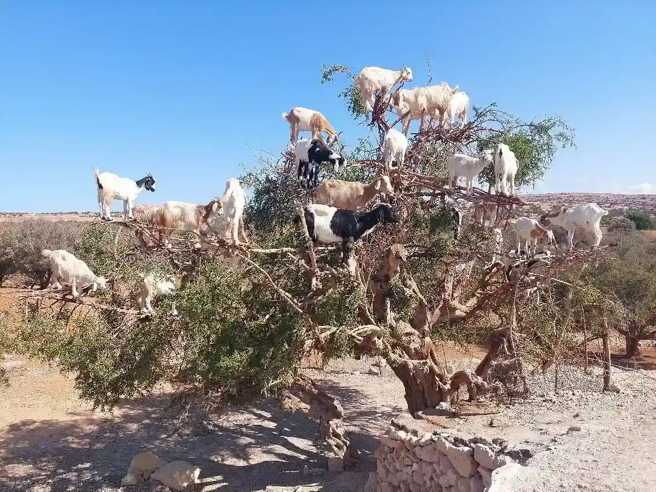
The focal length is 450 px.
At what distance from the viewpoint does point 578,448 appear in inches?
221

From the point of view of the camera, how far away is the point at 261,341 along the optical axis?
6832mm

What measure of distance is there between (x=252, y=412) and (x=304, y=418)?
5.18 feet

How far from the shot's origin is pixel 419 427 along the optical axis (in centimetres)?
721

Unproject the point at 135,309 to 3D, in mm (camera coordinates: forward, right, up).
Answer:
(7816, -3376, -1108)

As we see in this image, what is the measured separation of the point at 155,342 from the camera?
7.00 meters

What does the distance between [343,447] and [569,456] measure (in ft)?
15.4

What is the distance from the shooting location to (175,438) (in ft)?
37.5

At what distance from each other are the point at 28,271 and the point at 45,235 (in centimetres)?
172

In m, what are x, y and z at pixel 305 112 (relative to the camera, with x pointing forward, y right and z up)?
(9.03, -0.46, 2.70)

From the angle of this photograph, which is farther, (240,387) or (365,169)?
(365,169)

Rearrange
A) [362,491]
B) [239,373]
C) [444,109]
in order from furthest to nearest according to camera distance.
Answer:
[444,109]
[362,491]
[239,373]

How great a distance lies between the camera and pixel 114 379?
7.02 m

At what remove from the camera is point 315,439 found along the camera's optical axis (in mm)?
10945

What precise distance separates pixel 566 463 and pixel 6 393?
14777 mm

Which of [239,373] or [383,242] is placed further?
[383,242]

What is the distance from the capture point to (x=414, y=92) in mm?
9289

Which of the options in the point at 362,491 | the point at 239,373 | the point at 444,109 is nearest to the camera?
the point at 239,373

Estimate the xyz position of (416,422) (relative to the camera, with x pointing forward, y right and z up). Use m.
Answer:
(7.58, 1.51, -2.99)

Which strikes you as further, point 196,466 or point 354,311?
point 196,466

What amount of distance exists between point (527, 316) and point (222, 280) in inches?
250

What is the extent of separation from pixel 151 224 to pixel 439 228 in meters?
5.40

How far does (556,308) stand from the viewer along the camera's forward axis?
886 centimetres
